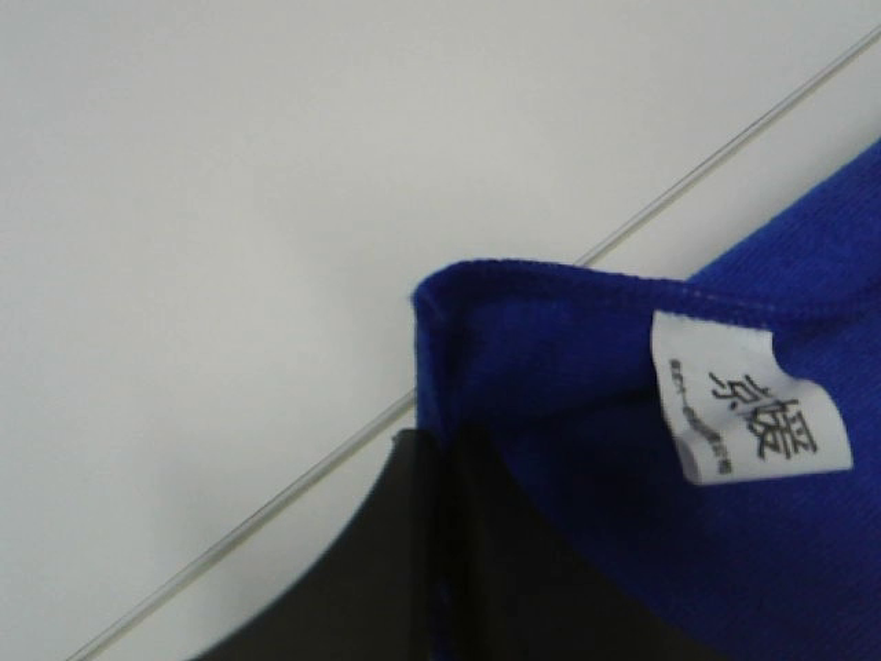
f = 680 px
Give the pixel coordinates of the tag. Answer "absent" if you can't see it.
<750, 400>

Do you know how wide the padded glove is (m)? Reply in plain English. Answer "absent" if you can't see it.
absent

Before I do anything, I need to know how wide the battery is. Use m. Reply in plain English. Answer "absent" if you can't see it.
absent

